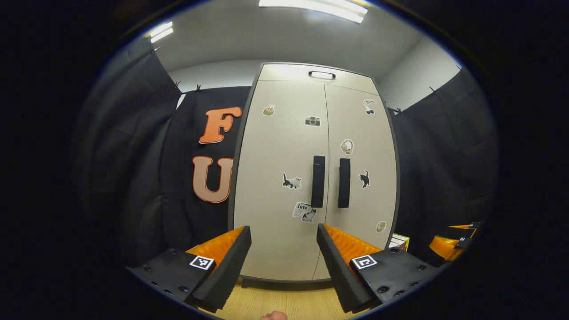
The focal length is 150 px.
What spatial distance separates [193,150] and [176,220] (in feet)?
1.95

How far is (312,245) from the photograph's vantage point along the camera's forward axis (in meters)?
0.33

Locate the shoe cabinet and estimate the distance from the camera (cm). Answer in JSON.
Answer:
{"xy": [314, 173], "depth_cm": 35.9}

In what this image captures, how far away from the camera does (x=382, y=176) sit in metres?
0.36

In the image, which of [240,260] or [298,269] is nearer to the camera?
[240,260]

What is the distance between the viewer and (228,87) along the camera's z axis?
96.7 centimetres

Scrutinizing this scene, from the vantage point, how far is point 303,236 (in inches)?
13.38

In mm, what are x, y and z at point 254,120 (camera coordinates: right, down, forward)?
(-92, -153, 421)

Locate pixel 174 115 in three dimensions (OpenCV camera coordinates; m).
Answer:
(-0.844, -0.419, 0.801)

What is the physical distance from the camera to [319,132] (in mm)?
402

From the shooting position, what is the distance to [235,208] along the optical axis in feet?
1.18

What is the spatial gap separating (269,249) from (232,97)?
1.11 m

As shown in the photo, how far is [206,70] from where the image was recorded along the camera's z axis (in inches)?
43.24

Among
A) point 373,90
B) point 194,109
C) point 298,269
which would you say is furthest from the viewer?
point 194,109

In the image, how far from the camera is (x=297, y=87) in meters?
0.45

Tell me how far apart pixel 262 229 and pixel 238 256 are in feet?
0.92

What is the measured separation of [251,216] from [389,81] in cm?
245.3
